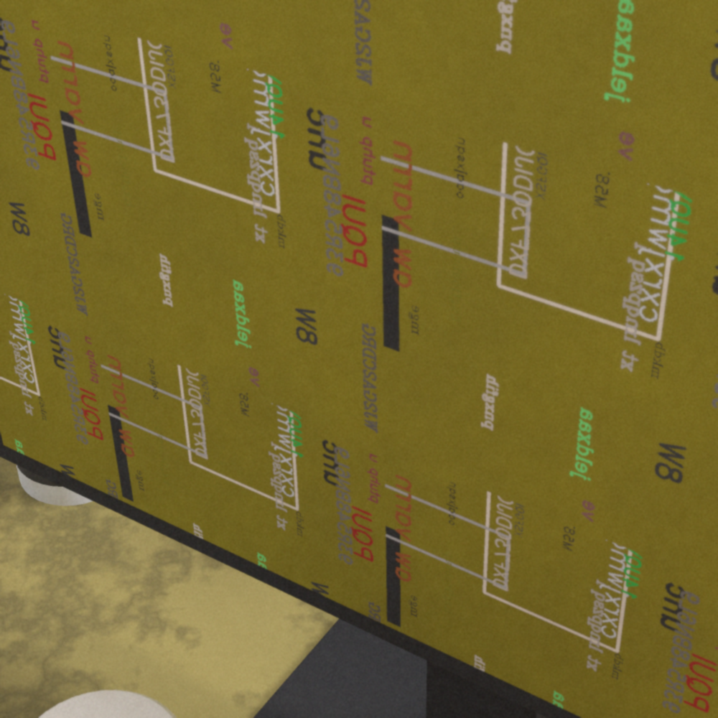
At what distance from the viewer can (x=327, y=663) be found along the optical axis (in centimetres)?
73.2

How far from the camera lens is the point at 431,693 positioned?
661 millimetres

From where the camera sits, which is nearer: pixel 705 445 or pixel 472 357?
pixel 705 445

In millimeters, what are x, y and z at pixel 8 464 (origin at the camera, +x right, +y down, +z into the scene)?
(-211, 64, 872)

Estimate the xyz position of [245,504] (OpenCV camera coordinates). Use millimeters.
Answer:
(-50, 65, 644)

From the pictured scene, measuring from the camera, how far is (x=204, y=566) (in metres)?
0.802

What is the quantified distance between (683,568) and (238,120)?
225 mm

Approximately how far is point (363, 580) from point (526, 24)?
0.916ft

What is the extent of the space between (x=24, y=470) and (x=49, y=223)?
262mm

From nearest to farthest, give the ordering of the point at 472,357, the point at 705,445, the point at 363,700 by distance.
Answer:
1. the point at 705,445
2. the point at 472,357
3. the point at 363,700

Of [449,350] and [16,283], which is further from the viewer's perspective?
[16,283]

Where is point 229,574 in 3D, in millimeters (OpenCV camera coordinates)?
(-71, 118, 797)

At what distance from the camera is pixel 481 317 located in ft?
1.658

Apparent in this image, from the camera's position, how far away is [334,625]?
0.752 m

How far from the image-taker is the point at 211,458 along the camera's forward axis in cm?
64.0

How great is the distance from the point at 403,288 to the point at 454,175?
5.6 centimetres

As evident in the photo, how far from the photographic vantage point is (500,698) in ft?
2.078

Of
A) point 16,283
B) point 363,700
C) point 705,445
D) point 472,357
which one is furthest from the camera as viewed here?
point 363,700

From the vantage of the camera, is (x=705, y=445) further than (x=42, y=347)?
No

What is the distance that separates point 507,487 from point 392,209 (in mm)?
117

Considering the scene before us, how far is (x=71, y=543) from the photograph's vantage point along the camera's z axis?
818mm

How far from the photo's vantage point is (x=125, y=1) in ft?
1.705

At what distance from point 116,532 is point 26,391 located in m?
0.154
